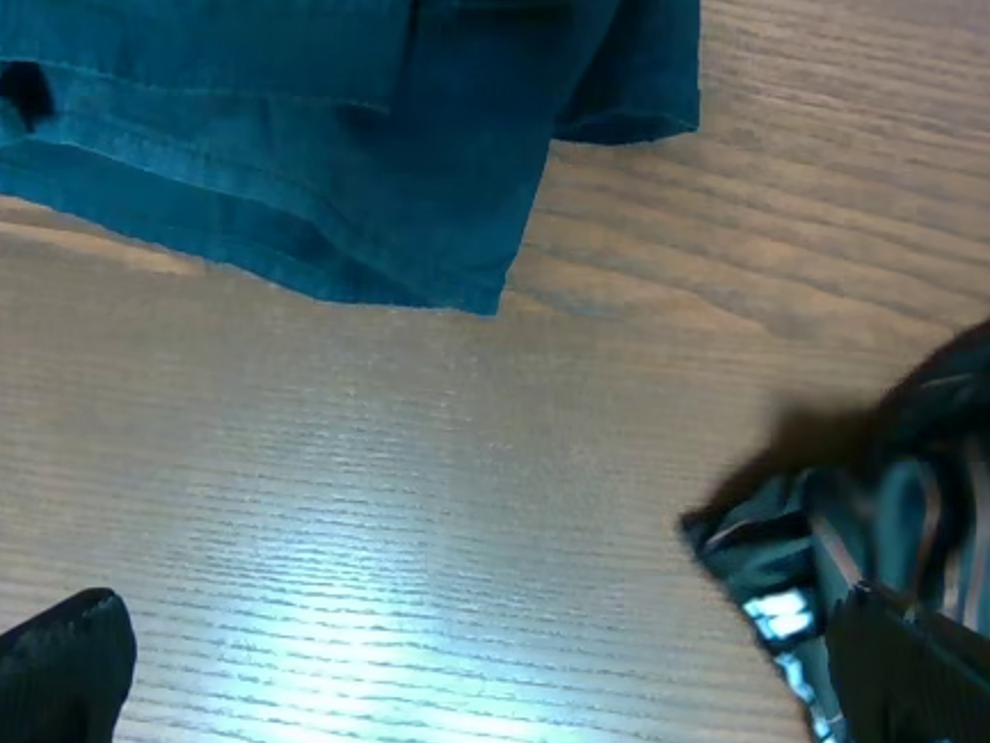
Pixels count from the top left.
1. Relative to the gripper's current aim, how far over and up or down is the cloth located at (286, 108)? Use a full sentence.
To point right at the cloth located at (286, 108), I need to shift 6.5 centimeters left and 4.0 centimeters up.
2. What distance is the cloth located at (286, 108) from the camera at? Use a full sentence.
From the look of it, the cloth located at (286, 108) is 24.5 centimeters from the camera.
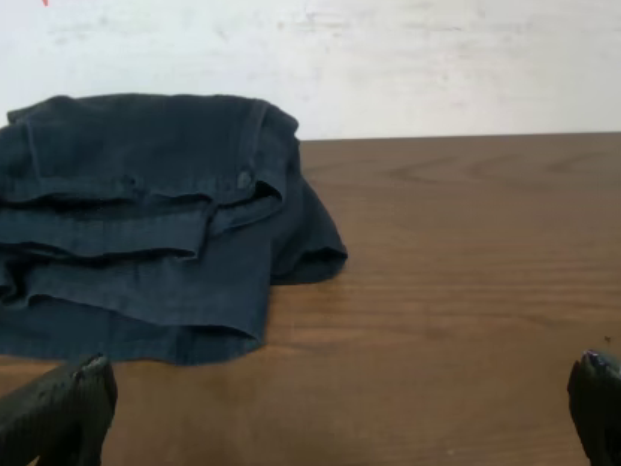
3. What distance is the cloth located at (130, 214) from the camera at? Use a full sentence.
From the look of it, the cloth located at (130, 214) is 36.3 centimeters from the camera.
